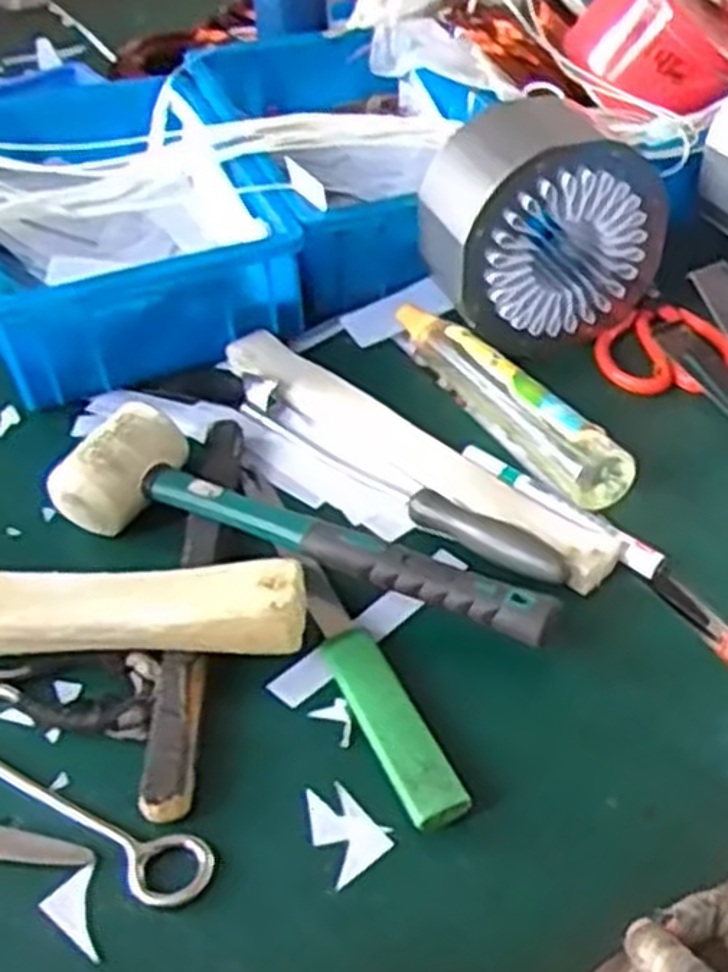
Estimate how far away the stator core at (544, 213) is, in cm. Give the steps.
Opposite edges: (530, 97), (530, 356)
Real size ≈ 17.5 cm
Size in the image = 356 - 97 = 259 px
Focal length ≈ 1070 px
Distance from the camera = focal length · real size / size in the image = 1070 · 17.5 / 259 = 72.3 cm
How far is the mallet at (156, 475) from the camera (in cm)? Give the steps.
Opposite edges: (87, 435), (532, 647)
Real size ≈ 26.9 cm
Size in the image = √((532 - 87)² + (647 - 435)²) = 493 px
Distance from the camera = focal length · real size / size in the image = 1070 · 26.9 / 493 = 58.4 cm
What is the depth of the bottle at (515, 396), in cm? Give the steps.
Opposite edges: (395, 315), (627, 496)
Real size ≈ 18.6 cm
Size in the image = √((627 - 395)² + (496 - 315)²) = 294 px
Distance from the camera = focal length · real size / size in the image = 1070 · 18.6 / 294 = 67.7 cm
